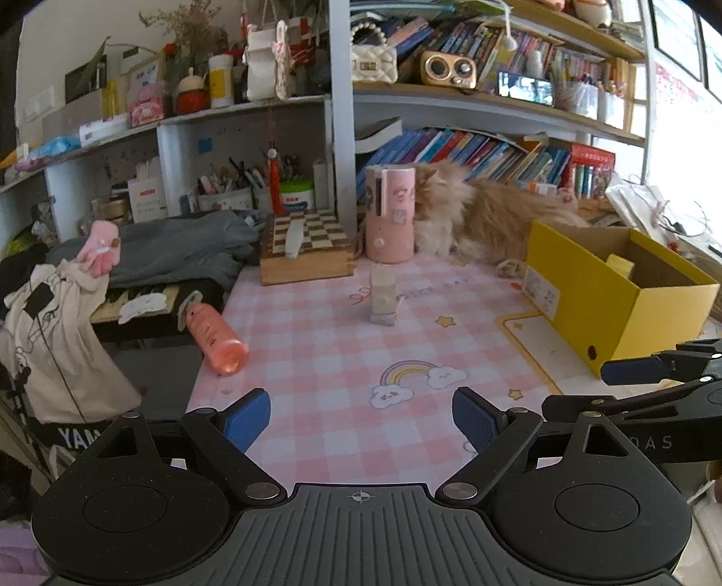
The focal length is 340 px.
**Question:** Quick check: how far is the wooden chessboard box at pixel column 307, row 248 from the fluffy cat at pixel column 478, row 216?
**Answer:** Roughly 12.1 in

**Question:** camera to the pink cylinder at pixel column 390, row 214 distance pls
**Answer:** Roughly 20.6 in

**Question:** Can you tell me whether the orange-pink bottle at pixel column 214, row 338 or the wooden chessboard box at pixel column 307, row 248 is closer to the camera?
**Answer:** The orange-pink bottle

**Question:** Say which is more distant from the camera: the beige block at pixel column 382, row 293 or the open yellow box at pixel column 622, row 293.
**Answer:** The beige block

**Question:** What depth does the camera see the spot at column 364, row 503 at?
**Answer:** Roughly 2.2 in

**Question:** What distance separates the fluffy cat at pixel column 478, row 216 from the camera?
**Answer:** Roughly 22.3 in

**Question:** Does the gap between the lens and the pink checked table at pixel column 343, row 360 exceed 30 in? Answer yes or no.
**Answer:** No

